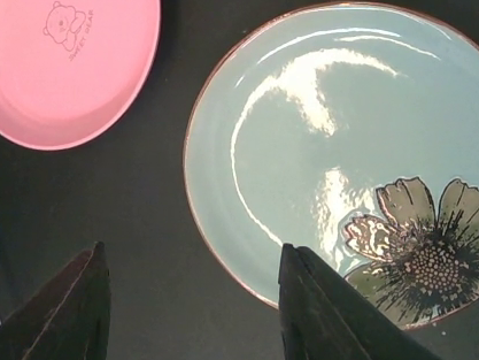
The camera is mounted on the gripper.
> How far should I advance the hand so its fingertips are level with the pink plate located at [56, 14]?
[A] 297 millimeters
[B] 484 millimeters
A
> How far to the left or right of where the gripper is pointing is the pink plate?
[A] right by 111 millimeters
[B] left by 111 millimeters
B
